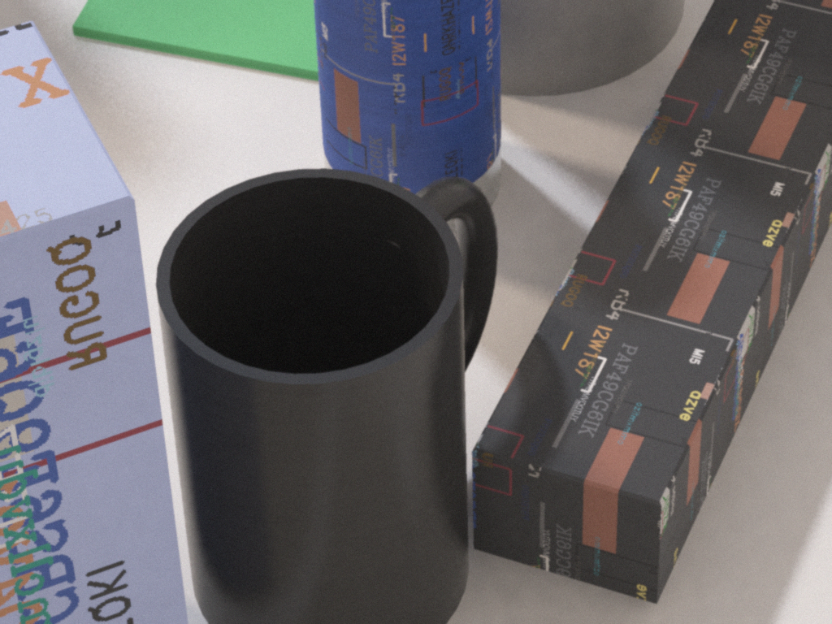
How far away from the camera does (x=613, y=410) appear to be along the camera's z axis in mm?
710

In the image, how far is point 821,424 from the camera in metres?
0.756

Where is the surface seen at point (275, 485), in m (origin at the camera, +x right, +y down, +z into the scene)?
(-0.031, 0.038, 0.656)

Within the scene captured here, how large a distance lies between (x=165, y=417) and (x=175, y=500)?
0.029m

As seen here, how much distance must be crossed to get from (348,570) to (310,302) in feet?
0.224

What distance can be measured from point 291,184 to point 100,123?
0.583 feet

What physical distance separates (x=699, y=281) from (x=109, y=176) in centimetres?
21.1

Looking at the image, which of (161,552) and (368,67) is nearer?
(161,552)

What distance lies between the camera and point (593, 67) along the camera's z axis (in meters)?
0.843

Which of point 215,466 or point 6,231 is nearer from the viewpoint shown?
point 6,231

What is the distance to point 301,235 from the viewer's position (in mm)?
690

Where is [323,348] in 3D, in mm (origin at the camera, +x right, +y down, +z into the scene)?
(-22, 9, 717)

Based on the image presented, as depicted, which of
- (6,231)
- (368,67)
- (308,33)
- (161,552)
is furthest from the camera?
(308,33)

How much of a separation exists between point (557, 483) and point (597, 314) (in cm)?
5.4

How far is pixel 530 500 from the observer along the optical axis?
0.707 metres

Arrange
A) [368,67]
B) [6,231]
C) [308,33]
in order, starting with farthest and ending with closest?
[308,33] → [368,67] → [6,231]

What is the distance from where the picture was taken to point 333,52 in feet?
2.531

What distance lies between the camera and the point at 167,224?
814 millimetres

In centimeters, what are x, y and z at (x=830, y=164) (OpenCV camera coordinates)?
(10.9, -3.9, 78.1)

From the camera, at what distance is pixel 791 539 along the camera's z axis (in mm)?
729

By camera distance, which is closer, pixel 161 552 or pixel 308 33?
pixel 161 552

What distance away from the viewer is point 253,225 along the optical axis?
2.241 ft

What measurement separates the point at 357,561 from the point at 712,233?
5.50 inches
